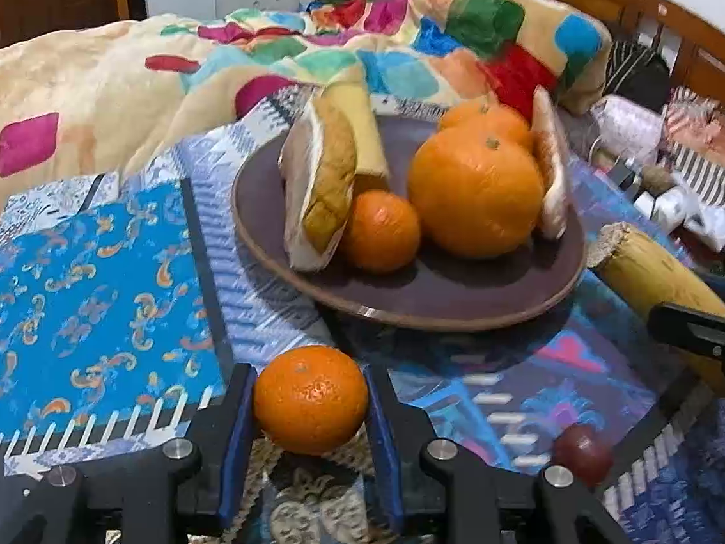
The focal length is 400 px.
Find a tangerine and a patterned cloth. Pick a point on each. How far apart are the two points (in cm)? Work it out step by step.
Tangerine: at (311, 399), depth: about 10.1 cm
Patterned cloth: at (55, 299), depth: about 17.1 cm
Offset in the image plane: about 13.3 cm
Depth offset = 17.1 - 10.1 = 7.0 cm
Distance = sqrt(offset in the image plane^2 + depth offset^2) = sqrt(13.3^2 + 7.0^2) = 15.0 cm
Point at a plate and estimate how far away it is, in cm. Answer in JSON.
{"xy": [412, 303], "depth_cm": 15.6}
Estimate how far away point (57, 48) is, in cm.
49.1
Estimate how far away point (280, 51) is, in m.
0.54
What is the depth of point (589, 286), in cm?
17.7
